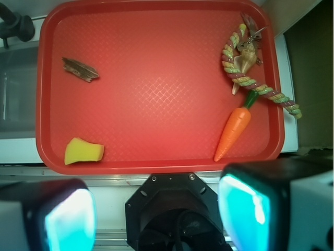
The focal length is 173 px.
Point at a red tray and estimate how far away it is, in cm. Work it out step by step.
Pixel: (156, 21)
Edge pixels: (37, 87), (279, 87)
Size in the image = 279 - 37 = 242 px
Physical size ≈ 40.7 cm
Depth = focal length × physical size / size in the image = 173 × 40.7 / 242 = 29.1 cm
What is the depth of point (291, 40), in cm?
29.6
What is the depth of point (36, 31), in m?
0.30
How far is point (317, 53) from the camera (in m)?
0.24
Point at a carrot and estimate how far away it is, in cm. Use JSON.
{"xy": [234, 133], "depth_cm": 26.8}
